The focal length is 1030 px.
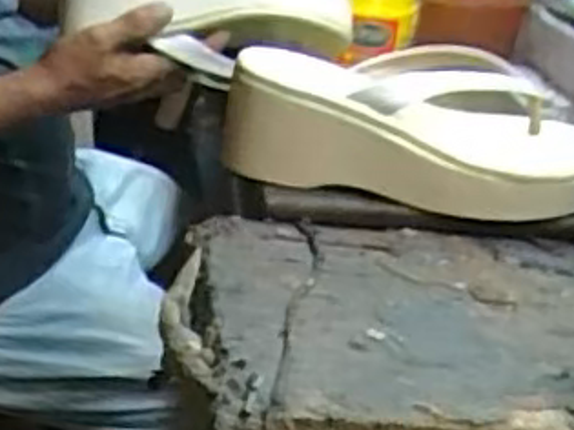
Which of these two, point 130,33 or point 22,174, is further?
point 22,174

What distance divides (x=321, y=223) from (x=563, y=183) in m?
0.16

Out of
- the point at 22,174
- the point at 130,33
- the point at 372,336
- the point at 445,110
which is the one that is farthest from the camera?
the point at 22,174

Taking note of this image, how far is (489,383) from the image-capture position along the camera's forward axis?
50.7cm

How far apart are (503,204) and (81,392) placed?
19.15 inches

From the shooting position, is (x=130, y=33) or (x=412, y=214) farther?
(x=130, y=33)

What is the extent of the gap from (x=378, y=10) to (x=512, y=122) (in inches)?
11.27

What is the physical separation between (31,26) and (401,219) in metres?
0.53

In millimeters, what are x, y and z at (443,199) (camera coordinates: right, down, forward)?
(102, -10, 677)

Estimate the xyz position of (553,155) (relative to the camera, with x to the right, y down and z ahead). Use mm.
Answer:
(180, -40, 706)

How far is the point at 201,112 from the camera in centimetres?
154.6

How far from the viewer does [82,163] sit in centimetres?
118.2

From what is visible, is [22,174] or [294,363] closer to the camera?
[294,363]

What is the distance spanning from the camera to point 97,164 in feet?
3.90

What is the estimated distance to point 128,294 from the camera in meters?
1.05

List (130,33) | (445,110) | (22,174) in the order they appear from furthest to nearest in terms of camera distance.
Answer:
1. (22,174)
2. (130,33)
3. (445,110)

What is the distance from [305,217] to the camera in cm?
67.8

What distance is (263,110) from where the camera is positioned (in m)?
0.66

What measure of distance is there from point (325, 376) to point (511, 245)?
239 mm

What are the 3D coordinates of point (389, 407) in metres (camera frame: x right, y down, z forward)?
(0.046, 0.087, 0.469)

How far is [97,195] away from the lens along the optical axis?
44.87 inches

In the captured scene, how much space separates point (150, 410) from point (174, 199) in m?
0.35

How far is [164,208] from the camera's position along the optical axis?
4.044 feet
